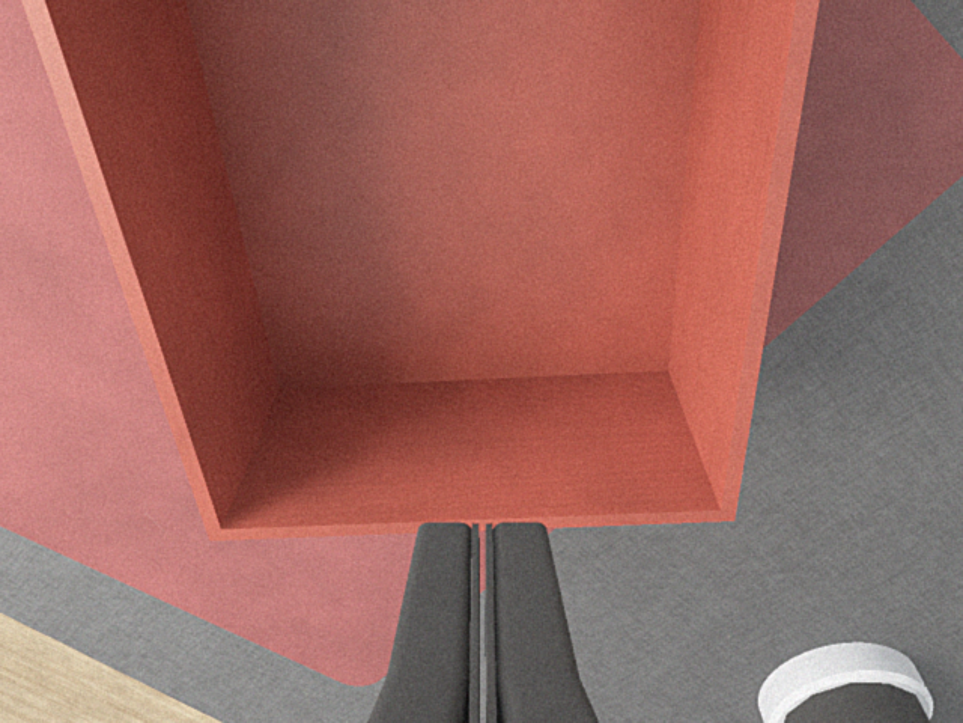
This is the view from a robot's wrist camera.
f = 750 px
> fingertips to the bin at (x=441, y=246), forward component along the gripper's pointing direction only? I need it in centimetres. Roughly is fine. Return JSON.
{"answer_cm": 19}
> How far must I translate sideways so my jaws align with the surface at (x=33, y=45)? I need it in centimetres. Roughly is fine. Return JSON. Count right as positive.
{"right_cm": -15}
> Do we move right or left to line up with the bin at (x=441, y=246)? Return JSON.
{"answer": "left"}
